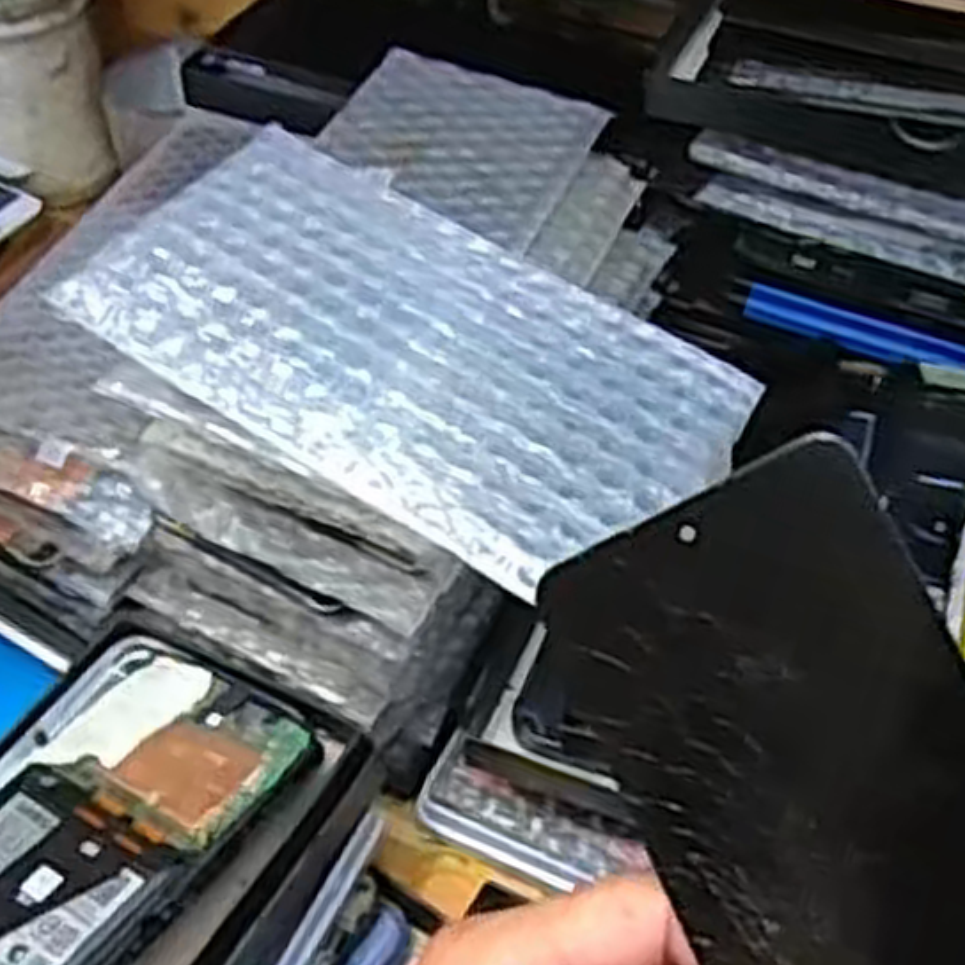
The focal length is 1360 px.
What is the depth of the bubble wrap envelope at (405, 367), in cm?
36.8
